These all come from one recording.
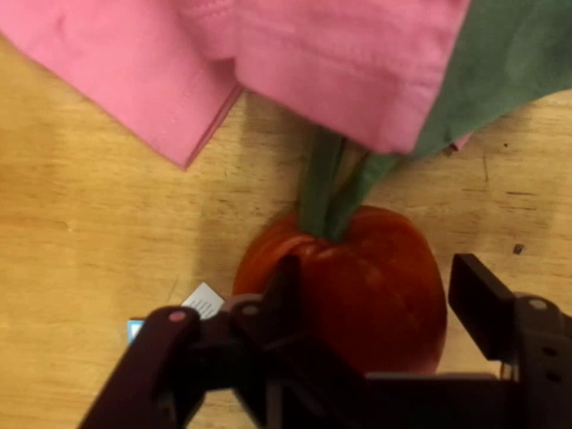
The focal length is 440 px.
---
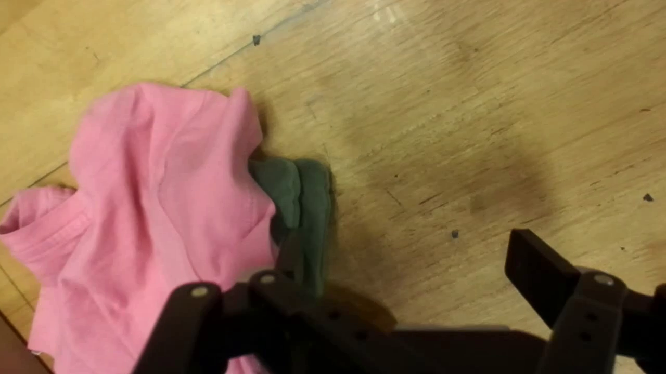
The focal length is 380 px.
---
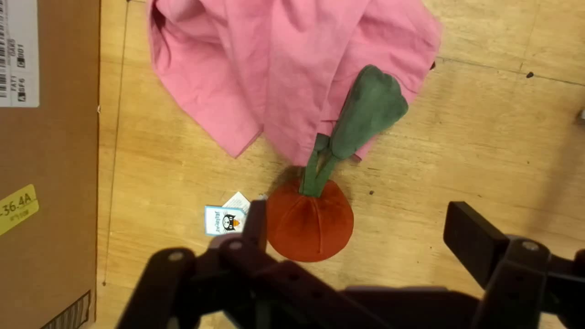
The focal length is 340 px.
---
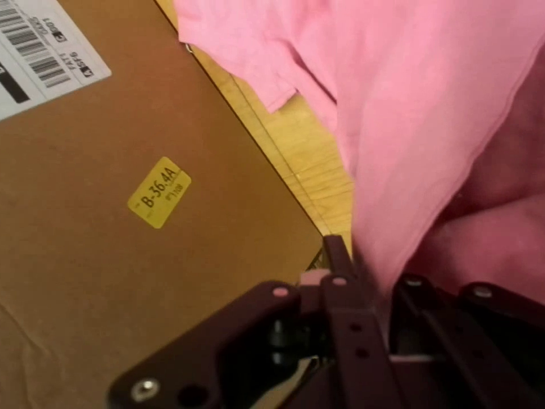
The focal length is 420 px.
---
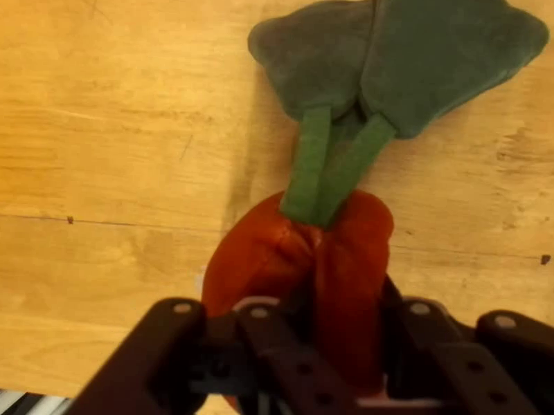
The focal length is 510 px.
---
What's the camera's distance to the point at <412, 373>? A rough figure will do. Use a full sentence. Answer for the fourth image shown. The photo places the point at <412, 373> at a depth of 91 millimeters.
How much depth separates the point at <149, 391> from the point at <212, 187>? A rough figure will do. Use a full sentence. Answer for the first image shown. From the camera, the point at <212, 187> is more distant than the point at <149, 391> by 102 millimeters.
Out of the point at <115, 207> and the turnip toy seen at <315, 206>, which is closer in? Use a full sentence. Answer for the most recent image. Comparing the point at <115, 207> and the turnip toy seen at <315, 206>, the smaller distance from the camera belongs to the turnip toy seen at <315, 206>.
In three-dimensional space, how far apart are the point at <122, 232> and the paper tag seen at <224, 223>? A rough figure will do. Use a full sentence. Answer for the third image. In the real scene, the point at <122, 232> and the paper tag seen at <224, 223> are separated by 116 millimeters, point to point.
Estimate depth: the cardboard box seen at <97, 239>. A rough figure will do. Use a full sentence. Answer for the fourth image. Measured from the camera, the cardboard box seen at <97, 239> is 236 millimeters away.
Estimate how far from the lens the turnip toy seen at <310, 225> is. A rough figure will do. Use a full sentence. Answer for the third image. The camera sees the turnip toy seen at <310, 225> at a depth of 280 millimeters.
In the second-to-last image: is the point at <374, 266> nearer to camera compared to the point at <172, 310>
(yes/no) yes
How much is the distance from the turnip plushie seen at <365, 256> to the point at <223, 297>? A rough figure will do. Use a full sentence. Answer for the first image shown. The straight-line distance between the turnip plushie seen at <365, 256> and the point at <223, 297> is 78 millimeters.
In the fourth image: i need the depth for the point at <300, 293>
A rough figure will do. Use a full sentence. Measured from the camera, the point at <300, 293> is 127 millimeters away.
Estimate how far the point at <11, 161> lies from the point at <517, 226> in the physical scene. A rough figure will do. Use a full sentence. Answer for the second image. As the crow flies, the point at <517, 226> to the point at <11, 161> is 300 millimeters.
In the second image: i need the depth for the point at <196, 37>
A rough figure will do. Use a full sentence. Measured from the camera, the point at <196, 37> is 201 millimeters away.
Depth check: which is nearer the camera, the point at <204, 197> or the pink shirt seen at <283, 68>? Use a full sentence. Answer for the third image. Between the pink shirt seen at <283, 68> and the point at <204, 197>, the nearer to the camera turns out to be the pink shirt seen at <283, 68>.
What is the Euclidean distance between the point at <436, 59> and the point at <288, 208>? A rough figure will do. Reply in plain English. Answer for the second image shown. Straight-line distance, the point at <436, 59> to the point at <288, 208>: 102 millimeters.
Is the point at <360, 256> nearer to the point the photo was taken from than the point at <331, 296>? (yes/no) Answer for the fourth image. no
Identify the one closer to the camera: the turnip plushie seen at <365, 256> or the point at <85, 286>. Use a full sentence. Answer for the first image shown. Between the turnip plushie seen at <365, 256> and the point at <85, 286>, the one that comes first in depth is the turnip plushie seen at <365, 256>.
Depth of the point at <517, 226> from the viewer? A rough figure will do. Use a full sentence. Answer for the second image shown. The point at <517, 226> has a depth from the camera of 201 millimeters.
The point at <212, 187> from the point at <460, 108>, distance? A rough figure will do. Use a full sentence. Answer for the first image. As the crow flies, the point at <212, 187> to the point at <460, 108> is 105 millimeters.
